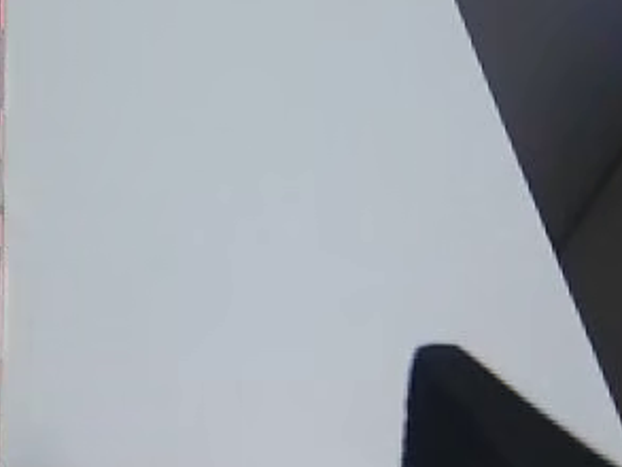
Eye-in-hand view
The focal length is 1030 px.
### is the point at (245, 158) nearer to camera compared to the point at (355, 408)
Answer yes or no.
No

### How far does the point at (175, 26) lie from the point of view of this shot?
Roughly 0.418 metres

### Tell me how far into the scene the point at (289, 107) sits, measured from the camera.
Roughly 0.403 metres

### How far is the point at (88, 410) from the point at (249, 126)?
Roughly 0.132 metres

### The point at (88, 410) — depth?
Roughly 0.312 metres

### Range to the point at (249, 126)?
Roughly 0.393 metres

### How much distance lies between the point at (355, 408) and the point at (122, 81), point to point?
Roughly 0.156 metres

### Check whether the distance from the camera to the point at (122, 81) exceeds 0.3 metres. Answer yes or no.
Yes

